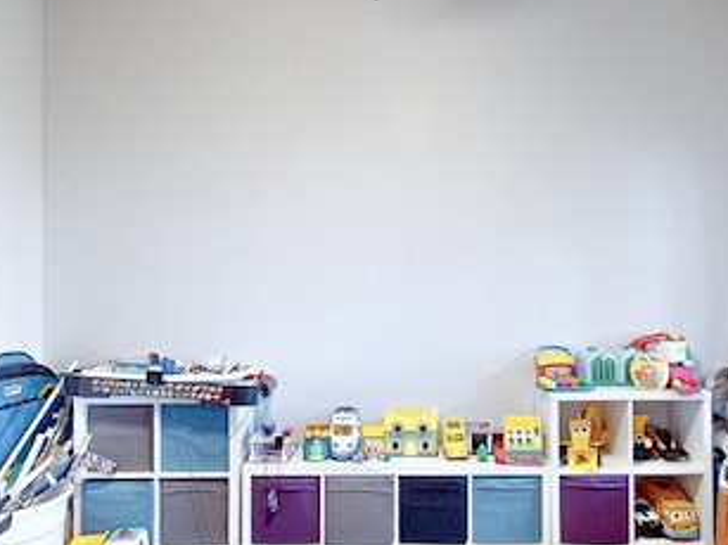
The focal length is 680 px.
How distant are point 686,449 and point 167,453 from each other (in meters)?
2.34

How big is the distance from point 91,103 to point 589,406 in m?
2.81

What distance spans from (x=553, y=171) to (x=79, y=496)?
263 centimetres

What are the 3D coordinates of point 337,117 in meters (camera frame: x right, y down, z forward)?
(-0.12, -0.76, 3.32)

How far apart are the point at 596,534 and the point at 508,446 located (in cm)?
53

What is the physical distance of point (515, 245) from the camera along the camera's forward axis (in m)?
3.30

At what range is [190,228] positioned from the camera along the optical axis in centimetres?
338

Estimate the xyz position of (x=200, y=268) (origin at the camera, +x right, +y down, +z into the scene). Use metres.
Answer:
(-0.80, -0.02, 3.38)

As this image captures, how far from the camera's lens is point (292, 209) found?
335 centimetres

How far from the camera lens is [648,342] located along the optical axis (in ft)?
10.4

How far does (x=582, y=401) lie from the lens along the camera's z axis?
3.11m

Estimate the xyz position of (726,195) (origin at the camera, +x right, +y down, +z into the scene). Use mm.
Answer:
(1799, -382, 3252)

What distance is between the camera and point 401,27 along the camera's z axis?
10.8 feet

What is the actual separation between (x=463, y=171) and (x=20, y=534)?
238cm

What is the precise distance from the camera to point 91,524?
3020mm

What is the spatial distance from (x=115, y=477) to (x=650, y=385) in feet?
7.84

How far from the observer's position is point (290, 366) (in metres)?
3.36

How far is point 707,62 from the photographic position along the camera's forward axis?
10.6 feet
